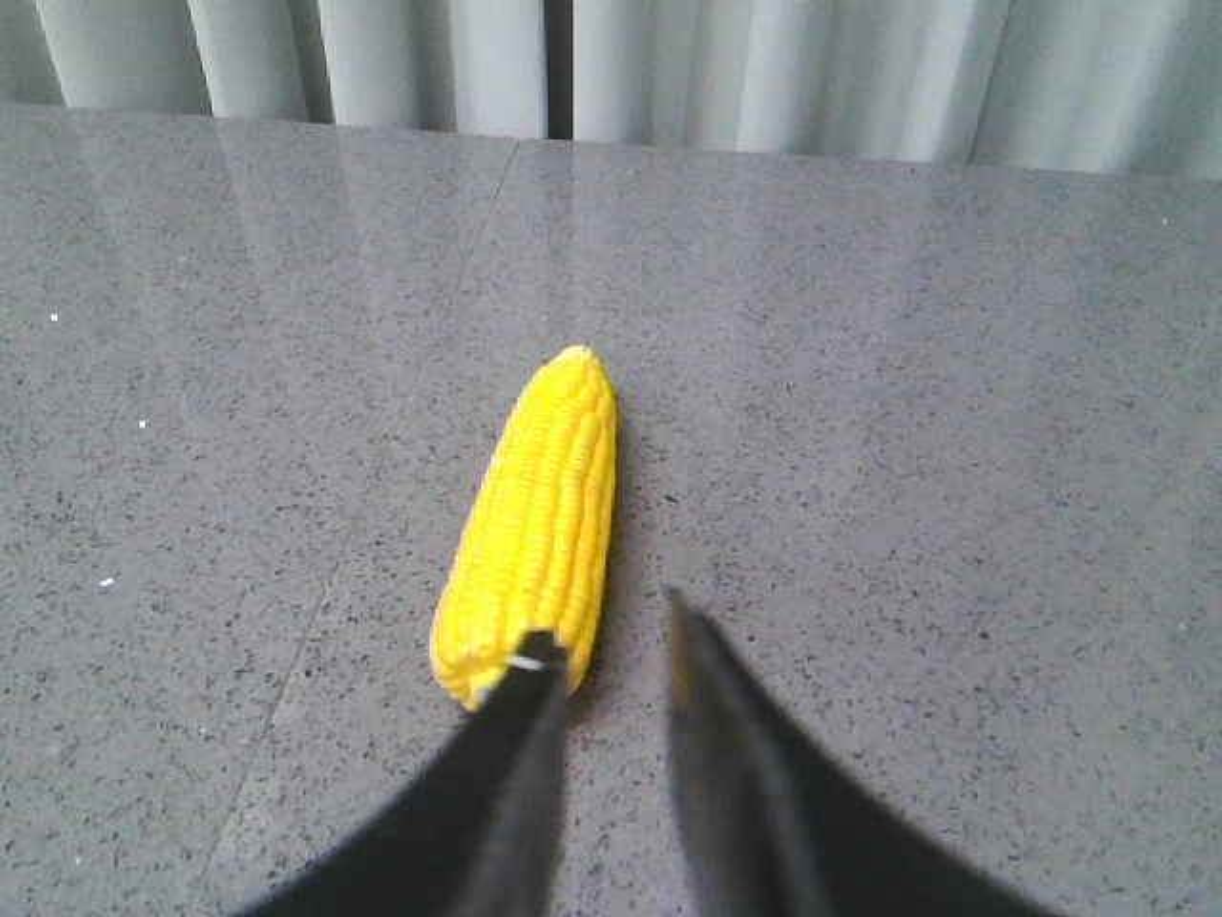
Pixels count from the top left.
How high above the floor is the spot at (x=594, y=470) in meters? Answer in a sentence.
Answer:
Its height is 0.038 meters.
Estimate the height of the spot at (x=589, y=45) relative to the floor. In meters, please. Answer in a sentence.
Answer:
Its height is 0.060 meters.
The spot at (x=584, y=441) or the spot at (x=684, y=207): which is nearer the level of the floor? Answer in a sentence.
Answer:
It's the spot at (x=684, y=207).
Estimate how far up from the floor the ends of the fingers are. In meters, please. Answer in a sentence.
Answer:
The drop is 0.164 meters.
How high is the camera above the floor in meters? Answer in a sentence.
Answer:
The camera is at 0.262 meters.
